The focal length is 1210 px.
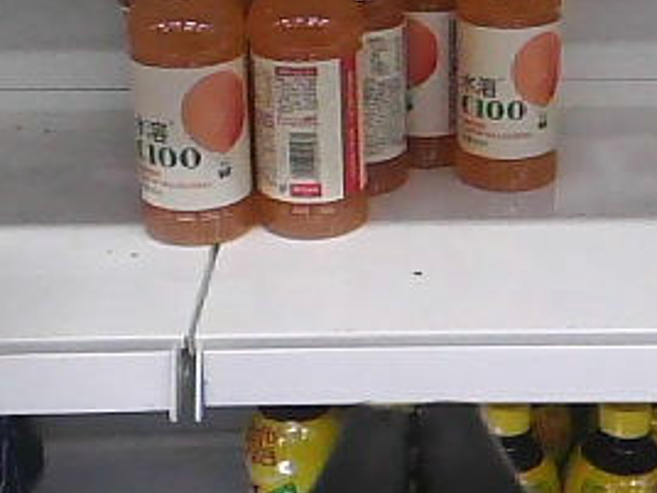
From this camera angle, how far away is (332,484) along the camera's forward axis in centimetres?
10.0

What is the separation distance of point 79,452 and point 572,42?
51.6cm

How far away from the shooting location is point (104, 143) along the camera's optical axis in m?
0.831

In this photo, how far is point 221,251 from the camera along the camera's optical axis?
675mm

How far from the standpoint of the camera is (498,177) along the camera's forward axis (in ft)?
2.424

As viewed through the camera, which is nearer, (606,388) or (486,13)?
(606,388)

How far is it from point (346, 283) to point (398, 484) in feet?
1.769

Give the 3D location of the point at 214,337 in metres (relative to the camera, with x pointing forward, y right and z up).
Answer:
(0.594, -0.055, -0.044)

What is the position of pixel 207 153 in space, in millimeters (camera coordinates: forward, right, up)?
(661, -66, 50)

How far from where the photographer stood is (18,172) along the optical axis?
78.9 cm

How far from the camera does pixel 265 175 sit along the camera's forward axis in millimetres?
679

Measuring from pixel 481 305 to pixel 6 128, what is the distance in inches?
15.92

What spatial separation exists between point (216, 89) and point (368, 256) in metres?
0.122

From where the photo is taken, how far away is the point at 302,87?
647 mm

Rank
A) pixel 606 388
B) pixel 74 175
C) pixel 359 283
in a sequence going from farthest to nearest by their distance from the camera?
pixel 74 175 → pixel 359 283 → pixel 606 388

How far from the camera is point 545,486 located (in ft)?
2.319

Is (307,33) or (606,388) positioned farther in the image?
(307,33)

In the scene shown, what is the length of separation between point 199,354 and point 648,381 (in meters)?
0.216

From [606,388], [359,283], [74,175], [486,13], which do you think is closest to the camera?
[606,388]

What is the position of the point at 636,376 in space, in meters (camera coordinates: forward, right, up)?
(0.581, 0.148, -0.063)

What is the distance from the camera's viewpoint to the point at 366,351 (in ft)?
1.916

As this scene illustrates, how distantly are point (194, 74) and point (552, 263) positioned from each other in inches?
8.49
